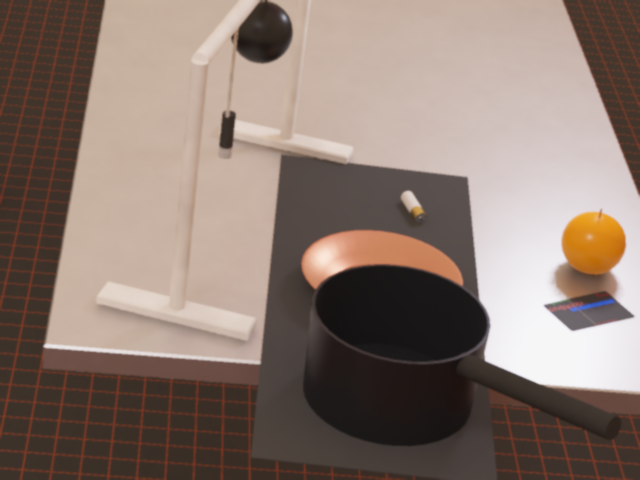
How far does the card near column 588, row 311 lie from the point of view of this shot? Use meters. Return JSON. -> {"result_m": 1.87}
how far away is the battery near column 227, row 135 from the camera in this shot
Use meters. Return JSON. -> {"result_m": 1.80}
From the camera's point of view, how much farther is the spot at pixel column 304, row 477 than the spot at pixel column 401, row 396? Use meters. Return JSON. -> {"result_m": 1.01}
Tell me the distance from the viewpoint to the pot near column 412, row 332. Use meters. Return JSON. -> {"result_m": 1.75}
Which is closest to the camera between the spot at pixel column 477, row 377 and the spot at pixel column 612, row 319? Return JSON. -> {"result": "spot at pixel column 477, row 377"}
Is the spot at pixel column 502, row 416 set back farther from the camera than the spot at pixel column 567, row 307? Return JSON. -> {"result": true}
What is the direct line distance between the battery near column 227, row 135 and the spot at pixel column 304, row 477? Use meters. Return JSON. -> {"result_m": 0.94}
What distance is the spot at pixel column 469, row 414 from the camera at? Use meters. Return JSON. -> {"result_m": 1.67}
